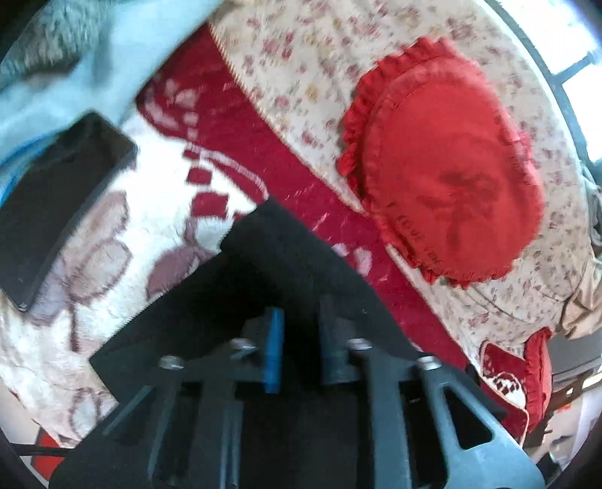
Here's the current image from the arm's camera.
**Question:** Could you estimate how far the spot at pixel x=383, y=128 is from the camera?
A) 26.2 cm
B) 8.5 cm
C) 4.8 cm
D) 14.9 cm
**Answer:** A)

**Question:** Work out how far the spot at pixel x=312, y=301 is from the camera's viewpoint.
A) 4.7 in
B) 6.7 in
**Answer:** A)

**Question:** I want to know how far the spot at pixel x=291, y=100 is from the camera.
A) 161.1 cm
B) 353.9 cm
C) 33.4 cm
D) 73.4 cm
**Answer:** C)

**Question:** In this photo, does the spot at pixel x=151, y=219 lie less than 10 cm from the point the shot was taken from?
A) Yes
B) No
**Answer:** B)

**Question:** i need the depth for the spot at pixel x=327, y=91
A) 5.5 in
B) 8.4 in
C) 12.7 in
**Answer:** C)

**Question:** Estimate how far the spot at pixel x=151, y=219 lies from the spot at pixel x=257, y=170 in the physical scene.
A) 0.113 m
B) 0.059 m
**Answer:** A)

